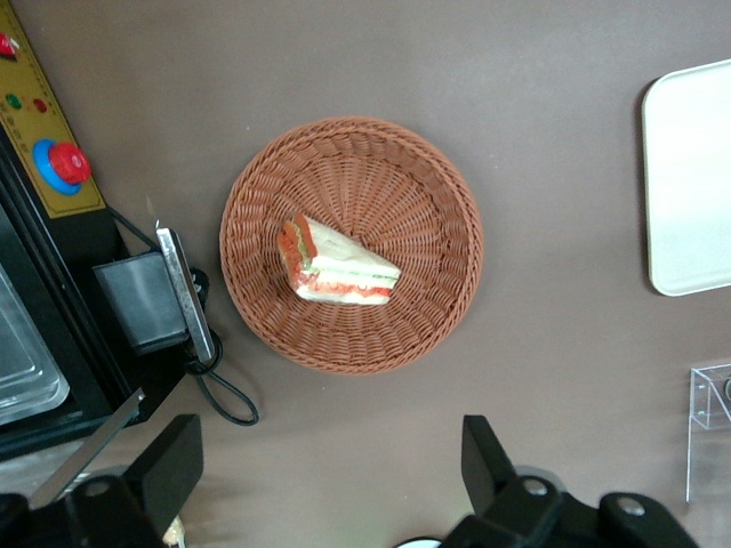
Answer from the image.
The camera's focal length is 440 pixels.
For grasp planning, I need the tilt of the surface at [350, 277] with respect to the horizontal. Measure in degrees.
Roughly 46 deg.

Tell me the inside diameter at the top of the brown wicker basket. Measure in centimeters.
Roughly 27.5 cm.

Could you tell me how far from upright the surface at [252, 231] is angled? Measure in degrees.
Roughly 30 deg.

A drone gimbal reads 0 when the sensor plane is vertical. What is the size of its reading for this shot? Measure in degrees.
Roughly 76 deg.

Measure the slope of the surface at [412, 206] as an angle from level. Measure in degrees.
Roughly 6 deg.

